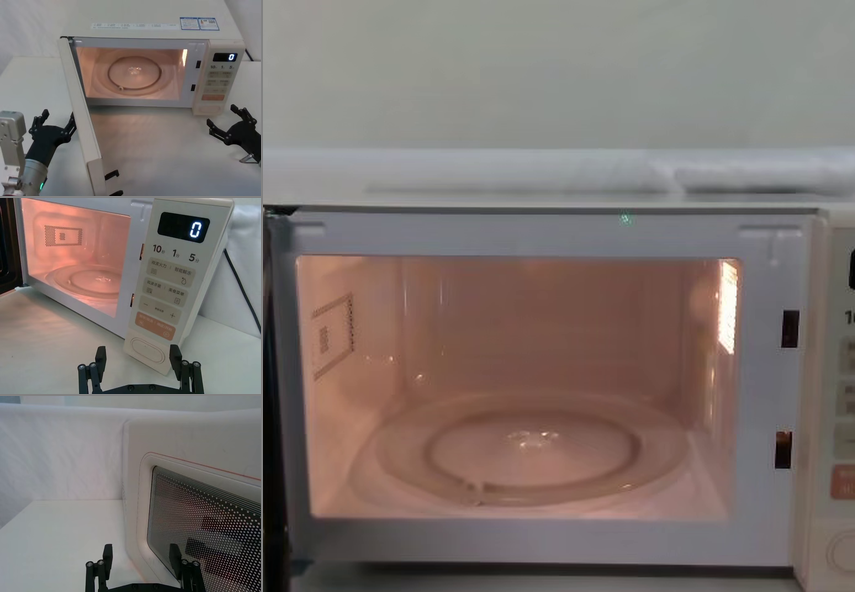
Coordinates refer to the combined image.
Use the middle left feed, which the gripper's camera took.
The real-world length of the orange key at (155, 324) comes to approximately 59 mm.
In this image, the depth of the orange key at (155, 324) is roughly 225 mm.
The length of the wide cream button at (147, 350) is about 58 mm.
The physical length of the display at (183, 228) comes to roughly 53 mm.
